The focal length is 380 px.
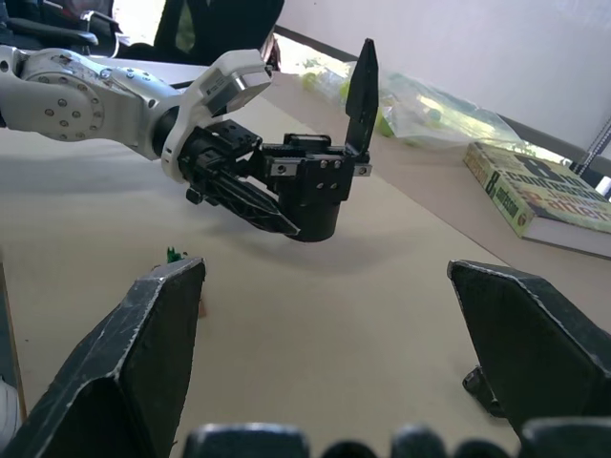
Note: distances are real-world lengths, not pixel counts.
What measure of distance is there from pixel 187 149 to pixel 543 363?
0.27 m

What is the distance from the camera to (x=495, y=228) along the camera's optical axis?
1.421 ft

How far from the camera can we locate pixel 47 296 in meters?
0.21

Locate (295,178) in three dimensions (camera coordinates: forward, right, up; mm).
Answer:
(265, -9, 36)

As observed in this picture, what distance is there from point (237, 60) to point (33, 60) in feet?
0.50

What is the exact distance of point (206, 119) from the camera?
281 millimetres

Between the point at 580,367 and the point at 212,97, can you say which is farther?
the point at 212,97

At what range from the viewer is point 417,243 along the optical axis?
1.176ft

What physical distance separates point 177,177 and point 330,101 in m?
0.50

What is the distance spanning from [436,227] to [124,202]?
0.30m

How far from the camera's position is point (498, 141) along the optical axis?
0.66 meters

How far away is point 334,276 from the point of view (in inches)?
11.21

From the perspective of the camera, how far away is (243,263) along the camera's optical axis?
27.3 cm

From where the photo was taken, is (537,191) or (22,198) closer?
(22,198)

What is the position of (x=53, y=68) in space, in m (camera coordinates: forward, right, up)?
(0.264, -0.183, 0.117)

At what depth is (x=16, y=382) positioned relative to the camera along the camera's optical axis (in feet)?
0.58

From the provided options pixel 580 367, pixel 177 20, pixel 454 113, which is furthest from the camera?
pixel 177 20

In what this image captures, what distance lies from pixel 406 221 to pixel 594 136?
2.029 ft

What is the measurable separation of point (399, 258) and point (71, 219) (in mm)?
263

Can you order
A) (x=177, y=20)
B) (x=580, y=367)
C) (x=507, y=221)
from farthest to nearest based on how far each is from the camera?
(x=177, y=20)
(x=507, y=221)
(x=580, y=367)

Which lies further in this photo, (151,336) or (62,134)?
(62,134)

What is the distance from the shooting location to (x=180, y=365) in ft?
0.26

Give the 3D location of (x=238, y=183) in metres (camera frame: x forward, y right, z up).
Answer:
(0.271, -0.051, 0.034)
